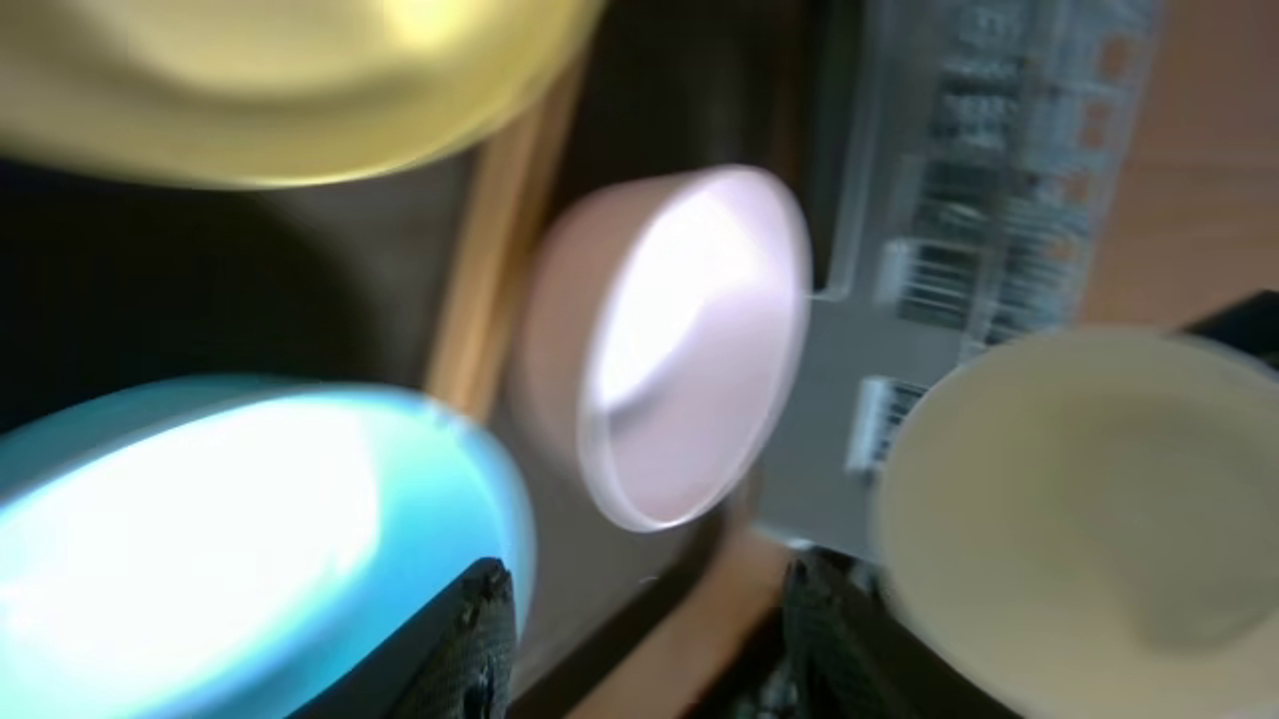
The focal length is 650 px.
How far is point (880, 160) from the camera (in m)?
0.293
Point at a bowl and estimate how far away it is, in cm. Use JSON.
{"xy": [660, 338], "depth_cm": 26.3}
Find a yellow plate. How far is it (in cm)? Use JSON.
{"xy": [210, 92], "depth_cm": 12.2}
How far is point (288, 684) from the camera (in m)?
0.164
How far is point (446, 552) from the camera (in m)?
0.165
